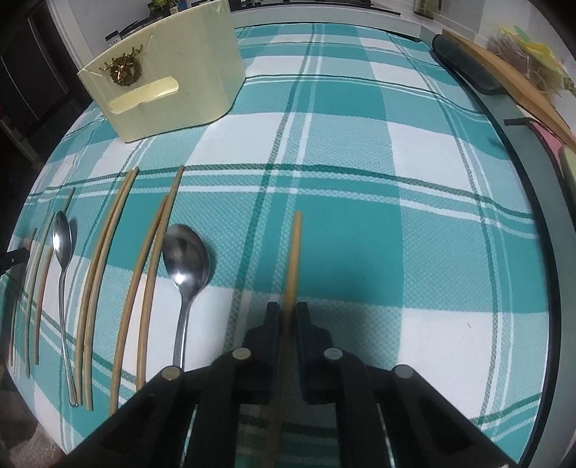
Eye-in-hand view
Quick one: depth of the holder at pixel <166, 76>? Roughly is fine.
Approximately 15 cm.
Is pixel <426, 114> at a shallower depth than the chopstick at pixel <294, 251>? Return a boolean.
False
Need depth of pixel <441, 278> from the camera. Roughly is fine.
Approximately 12 cm.
How far away from the viewer does pixel <291, 342> sit? Roughly is fine.
Approximately 12 cm.
